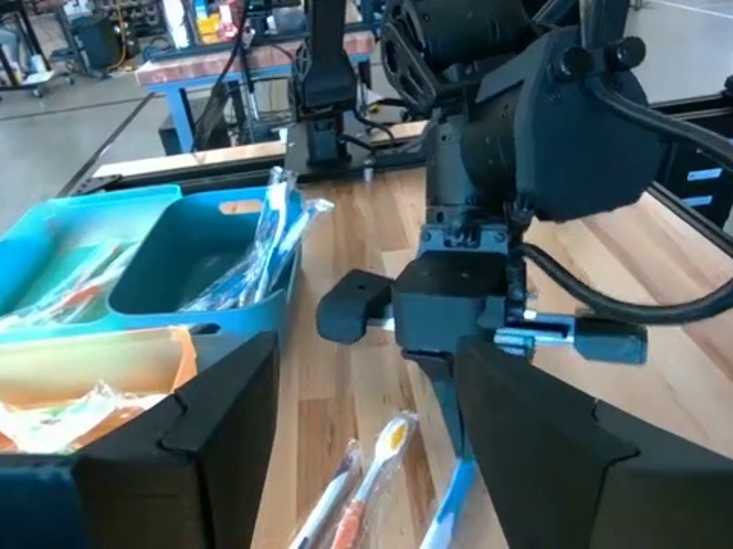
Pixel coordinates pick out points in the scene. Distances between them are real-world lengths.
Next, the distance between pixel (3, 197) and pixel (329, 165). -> It comes to 3277 millimetres.
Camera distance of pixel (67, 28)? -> About 5025 millimetres.
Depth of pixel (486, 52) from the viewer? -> The camera is 272 millimetres from pixel (486, 52).
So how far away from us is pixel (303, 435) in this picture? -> The depth is 355 millimetres.
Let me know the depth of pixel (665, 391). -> Estimated at 366 millimetres.
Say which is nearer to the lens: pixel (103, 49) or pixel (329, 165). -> Pixel (329, 165), it seems.
